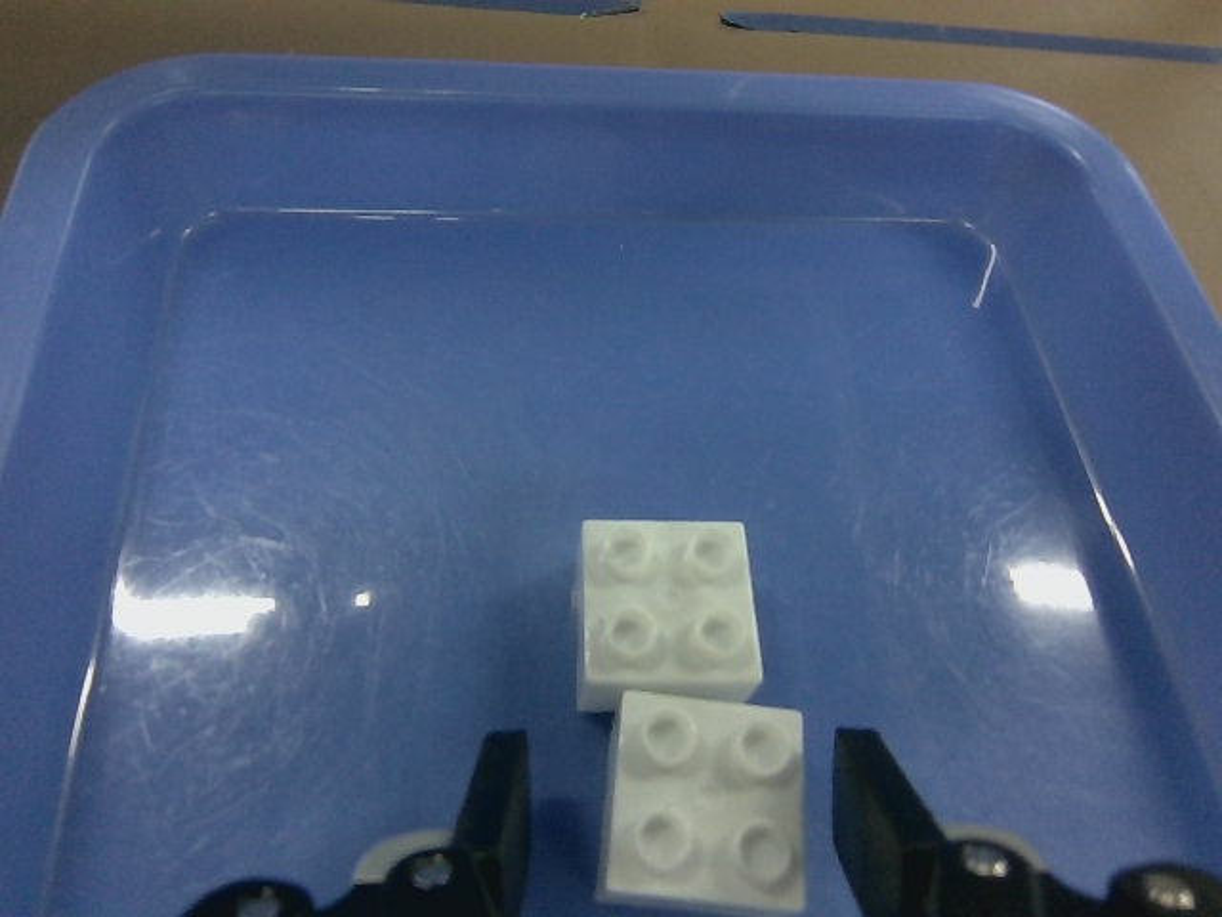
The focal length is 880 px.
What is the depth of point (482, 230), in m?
0.235
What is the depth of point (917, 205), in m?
0.252
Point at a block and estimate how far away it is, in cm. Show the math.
Position in the image: (701, 816)
Edge pixels: (608, 795), (802, 813)
Size in pixels = √((802 − 608)² + (813 − 795)²) = 195 px
Real size ≈ 3.3 cm
Distance from the camera = focal length × real size / size in pixels = 880 × 3.3 / 195 = 14.9 cm
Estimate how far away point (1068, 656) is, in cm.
18.9
